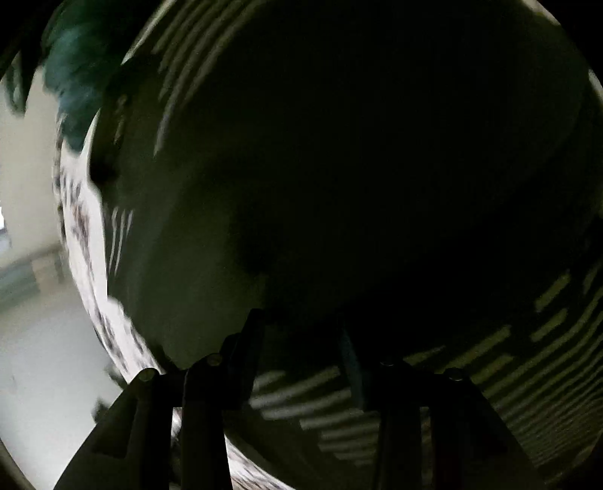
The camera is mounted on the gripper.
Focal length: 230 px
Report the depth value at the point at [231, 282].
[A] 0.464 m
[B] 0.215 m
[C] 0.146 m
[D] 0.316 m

C

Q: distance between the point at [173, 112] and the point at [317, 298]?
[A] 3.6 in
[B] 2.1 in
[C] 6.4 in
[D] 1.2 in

C

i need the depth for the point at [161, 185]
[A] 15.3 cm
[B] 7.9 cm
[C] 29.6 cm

A

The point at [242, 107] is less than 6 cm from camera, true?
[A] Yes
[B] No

B

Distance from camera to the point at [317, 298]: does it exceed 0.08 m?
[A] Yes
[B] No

A

